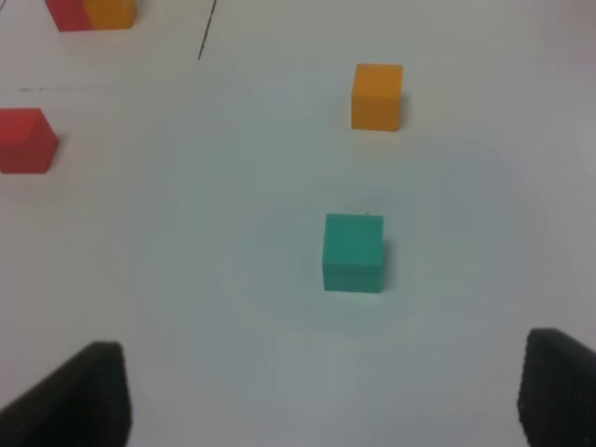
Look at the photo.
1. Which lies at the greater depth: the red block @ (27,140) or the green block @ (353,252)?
The red block.
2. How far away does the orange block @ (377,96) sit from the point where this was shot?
About 47.5 centimeters.
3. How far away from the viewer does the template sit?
About 61.0 centimeters.
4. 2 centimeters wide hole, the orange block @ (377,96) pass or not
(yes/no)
No.
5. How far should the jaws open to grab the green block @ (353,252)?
About 4.2 centimeters.
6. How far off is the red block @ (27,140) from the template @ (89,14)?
About 20.0 centimeters.
